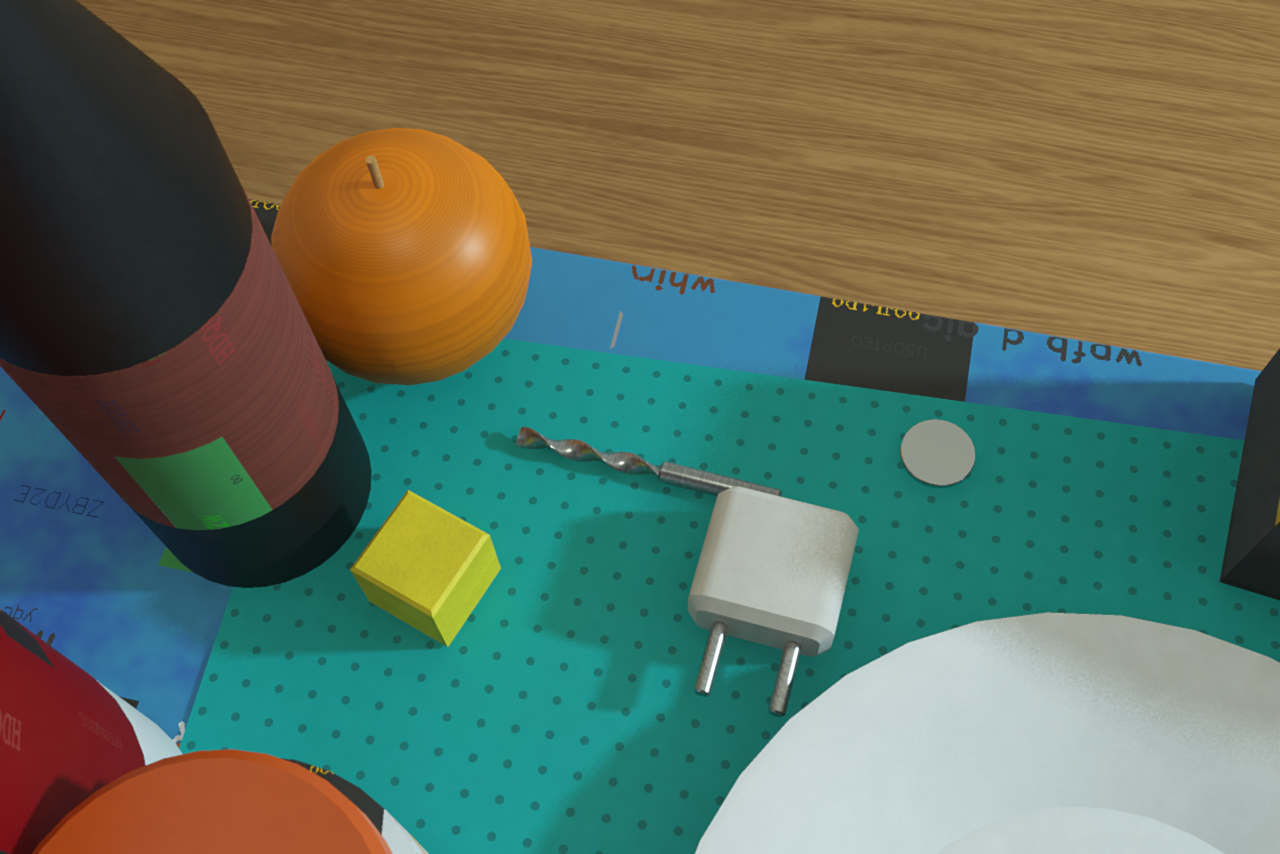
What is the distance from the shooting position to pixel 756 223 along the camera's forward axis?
1524 millimetres

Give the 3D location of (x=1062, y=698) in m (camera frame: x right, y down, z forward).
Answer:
(0.103, 0.066, 0.323)

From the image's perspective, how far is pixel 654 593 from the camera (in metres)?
0.352

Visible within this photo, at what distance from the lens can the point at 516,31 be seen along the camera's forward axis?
167.1cm

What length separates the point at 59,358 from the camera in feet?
0.815

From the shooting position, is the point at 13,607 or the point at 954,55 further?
the point at 954,55

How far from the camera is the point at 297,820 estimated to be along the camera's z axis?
23.1 cm

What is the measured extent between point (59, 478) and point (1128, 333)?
1.279 metres

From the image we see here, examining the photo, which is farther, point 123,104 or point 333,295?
point 333,295

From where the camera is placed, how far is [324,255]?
33.4 centimetres

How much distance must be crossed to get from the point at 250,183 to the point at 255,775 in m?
1.438

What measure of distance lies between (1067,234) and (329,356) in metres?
1.299

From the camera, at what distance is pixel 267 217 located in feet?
1.358

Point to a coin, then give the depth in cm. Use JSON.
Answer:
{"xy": [937, 453], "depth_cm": 36.6}

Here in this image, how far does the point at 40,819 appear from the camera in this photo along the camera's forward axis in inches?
9.48

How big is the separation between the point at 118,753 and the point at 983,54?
60.77 inches

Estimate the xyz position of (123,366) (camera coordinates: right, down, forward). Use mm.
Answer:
(-99, -12, 254)

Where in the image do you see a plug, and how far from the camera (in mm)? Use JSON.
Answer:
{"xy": [770, 581], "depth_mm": 332}

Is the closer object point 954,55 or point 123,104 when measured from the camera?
point 123,104
